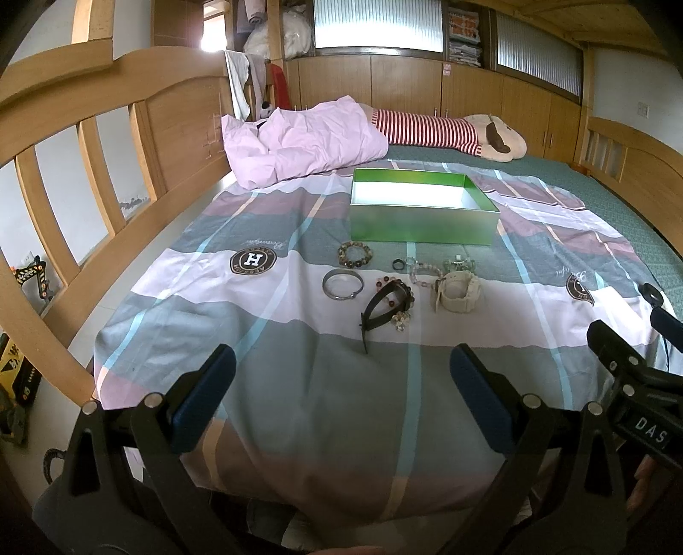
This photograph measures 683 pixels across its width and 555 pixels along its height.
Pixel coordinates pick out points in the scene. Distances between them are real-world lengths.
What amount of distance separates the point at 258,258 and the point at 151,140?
373mm

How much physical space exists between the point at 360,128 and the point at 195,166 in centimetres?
54.5

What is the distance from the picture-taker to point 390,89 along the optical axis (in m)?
1.134

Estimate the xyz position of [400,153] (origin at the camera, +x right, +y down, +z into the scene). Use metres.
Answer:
(0.236, -0.472, 0.968)

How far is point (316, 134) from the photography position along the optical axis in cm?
73.6

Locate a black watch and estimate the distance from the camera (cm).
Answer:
(382, 308), 34.1 cm

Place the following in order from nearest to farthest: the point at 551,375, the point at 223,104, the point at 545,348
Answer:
the point at 551,375 → the point at 545,348 → the point at 223,104

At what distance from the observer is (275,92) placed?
1050mm

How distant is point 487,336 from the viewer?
0.293 m

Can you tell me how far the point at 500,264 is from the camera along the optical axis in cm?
40.2

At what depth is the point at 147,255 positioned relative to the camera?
433 mm

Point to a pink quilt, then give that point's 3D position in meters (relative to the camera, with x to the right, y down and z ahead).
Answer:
[299,141], at (-0.128, -0.395, 0.727)

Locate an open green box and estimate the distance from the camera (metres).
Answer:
(423, 222), 0.432 metres

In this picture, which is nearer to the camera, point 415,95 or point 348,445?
point 348,445

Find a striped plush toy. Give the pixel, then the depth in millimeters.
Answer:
(448, 132), 1033 millimeters

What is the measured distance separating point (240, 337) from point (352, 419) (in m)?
0.169

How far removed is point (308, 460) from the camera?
0.191 metres

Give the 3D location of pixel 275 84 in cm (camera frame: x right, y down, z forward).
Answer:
(-32.3, -91.8, 102.7)

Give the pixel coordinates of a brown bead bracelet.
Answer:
[355, 254]

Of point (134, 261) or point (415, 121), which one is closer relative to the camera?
point (134, 261)

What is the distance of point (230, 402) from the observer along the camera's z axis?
233mm

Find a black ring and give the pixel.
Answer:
[398, 264]

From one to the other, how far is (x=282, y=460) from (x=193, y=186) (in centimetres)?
65.5
